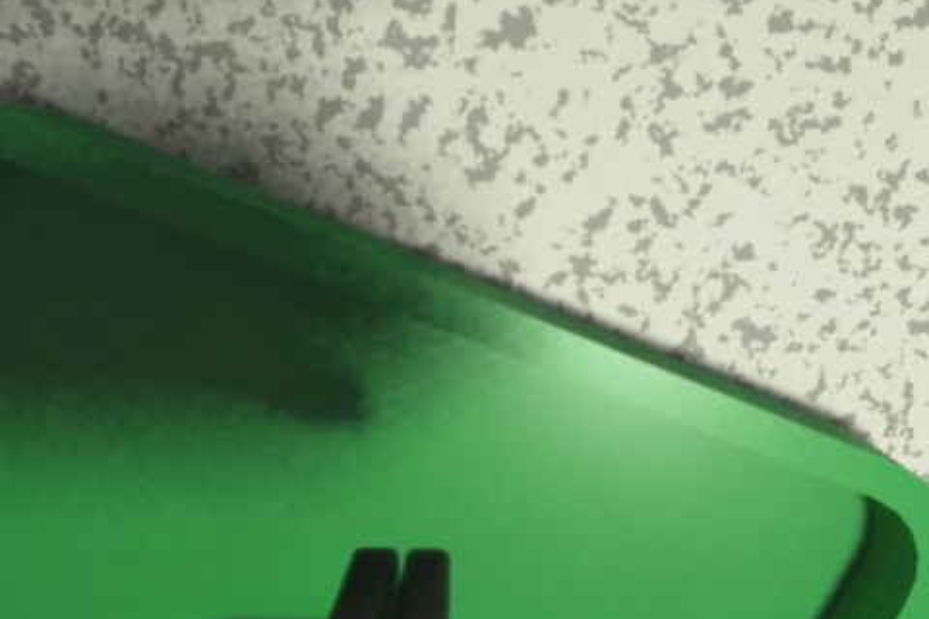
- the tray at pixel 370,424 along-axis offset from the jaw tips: 0.040 m.
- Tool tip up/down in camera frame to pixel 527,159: Up.
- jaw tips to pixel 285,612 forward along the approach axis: 0.038 m.
